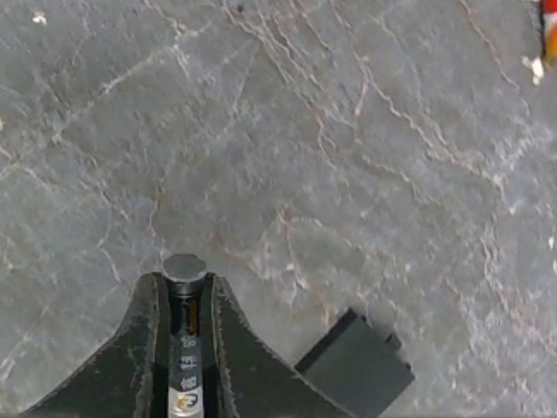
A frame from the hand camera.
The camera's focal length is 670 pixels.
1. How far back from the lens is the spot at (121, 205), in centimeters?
17.4 centimeters
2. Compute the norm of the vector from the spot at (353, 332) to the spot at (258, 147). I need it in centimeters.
7.0 centimeters
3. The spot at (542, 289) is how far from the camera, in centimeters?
25.9 centimeters
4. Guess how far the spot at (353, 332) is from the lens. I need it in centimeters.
21.7 centimeters
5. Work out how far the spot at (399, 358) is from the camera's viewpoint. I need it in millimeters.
230 millimeters
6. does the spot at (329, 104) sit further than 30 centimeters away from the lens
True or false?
false
